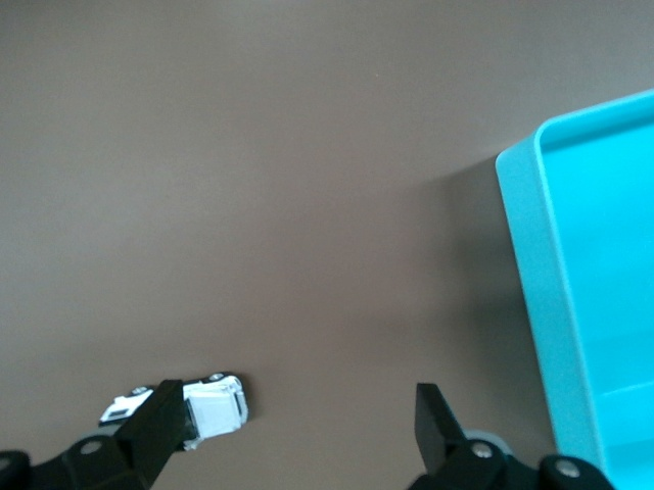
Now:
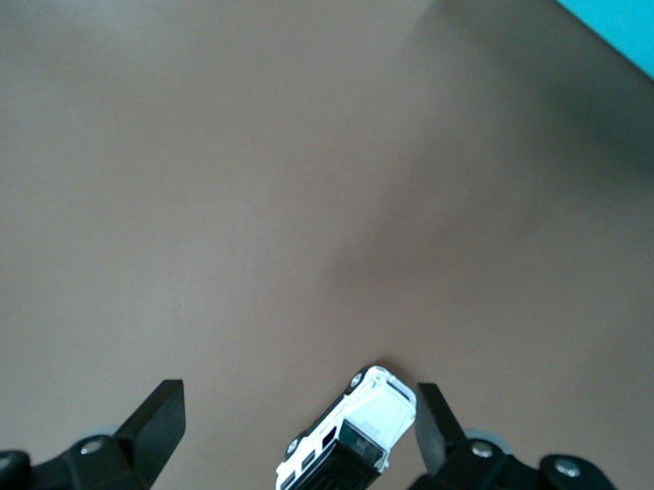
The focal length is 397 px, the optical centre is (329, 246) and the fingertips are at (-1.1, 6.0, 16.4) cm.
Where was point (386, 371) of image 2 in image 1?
[240, 385]
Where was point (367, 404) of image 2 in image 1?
[210, 398]
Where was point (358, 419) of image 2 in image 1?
[197, 403]
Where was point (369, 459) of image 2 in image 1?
[184, 435]
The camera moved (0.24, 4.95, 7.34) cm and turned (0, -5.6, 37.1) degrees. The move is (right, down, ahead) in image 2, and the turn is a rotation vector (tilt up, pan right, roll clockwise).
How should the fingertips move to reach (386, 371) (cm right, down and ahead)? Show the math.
Match in image 1: (240, 385)
Lens distortion: small
Without the rotation = (240, 385) rotated by (0, 5.6, -37.1) degrees = (378, 398)
Disparity in y = 398 − 371 = 27 px
Pixels from centre = 398 − 246 = 152 px
Depth = (focal length × move down − pixels from centre × move ahead) ÷ disparity = (397 × 4.95 − 152 × 7.34) ÷ 27 = (1965.15 − 1115.68) ÷ 27 = 849.47 ÷ 27 = 31.5 cm
Right of the camera = (x − centre x) × depth ÷ focal length = (386 − 329) × 31.5 ÷ 397 = 4.5 cm
Down from the camera = (y − centre y) × depth ÷ focal length = (371 − 246) × 31.5 ÷ 397 = 9.9 cm
Offset = (right, down, depth) − fingertips = (4.5, 9.9, 31.5) − (-1.1, 6.0, 16.4) = (5.6, 3.9, 15.1) cm
Between the fingers? no
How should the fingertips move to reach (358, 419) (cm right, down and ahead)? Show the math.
Match in image 1: (197, 403)
Lens distortion: small, but there's too little parallax to triangulate reliably
Estimated depth ≈ 29.1 cm
Right of the camera = (x − centre x) × depth ÷ focal length = (358 − 329) × 29.1 ÷ 397 = 2.1 cm
Down from the camera = (y − centre y) × depth ÷ focal length = (419 − 246) × 29.1 ÷ 397 = 12.7 cm
Offset = (right, down, depth) − fingertips = (2.1, 12.7, 29.1) − (-1.1, 6.0, 16.4) = (3.2, 6.7, 12.7) cm
Between the fingers? no
